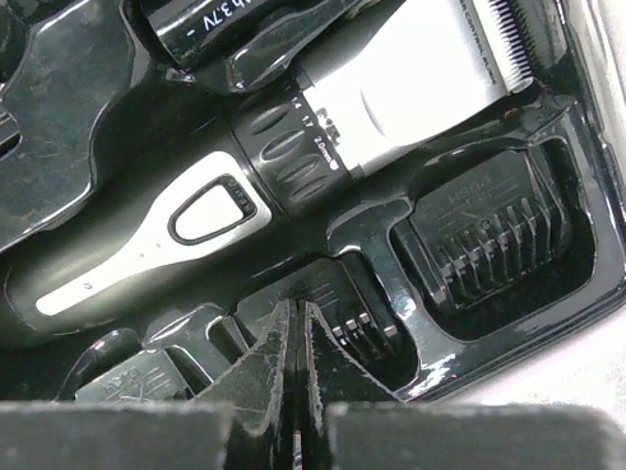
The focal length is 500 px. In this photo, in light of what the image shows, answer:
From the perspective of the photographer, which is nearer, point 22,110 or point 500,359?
point 22,110

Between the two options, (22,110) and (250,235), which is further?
(250,235)

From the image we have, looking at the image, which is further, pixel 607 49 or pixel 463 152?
pixel 463 152

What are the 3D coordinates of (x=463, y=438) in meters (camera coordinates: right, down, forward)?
(0.010, 0.013, 0.032)

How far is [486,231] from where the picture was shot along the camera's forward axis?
0.484ft

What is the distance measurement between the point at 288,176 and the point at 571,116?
75mm

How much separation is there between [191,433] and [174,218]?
102 millimetres

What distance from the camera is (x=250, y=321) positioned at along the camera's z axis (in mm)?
147

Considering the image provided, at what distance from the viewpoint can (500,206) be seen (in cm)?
14.5

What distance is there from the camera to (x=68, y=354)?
0.156m

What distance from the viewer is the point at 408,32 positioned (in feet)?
0.409

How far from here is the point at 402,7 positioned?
0.123 metres

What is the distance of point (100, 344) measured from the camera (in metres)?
0.155

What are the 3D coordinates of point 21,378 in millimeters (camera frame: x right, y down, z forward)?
(-92, 45, 153)

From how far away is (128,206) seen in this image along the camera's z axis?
5.12 inches

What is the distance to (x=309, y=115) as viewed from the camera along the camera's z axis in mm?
124

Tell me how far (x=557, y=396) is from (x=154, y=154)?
8.87 inches

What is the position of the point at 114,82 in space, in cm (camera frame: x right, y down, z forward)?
(-4.6, -3.5, 11.4)

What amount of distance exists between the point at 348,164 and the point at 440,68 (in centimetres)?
3.4

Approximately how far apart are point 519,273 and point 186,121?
4.34 inches

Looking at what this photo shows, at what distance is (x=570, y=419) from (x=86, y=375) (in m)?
0.154
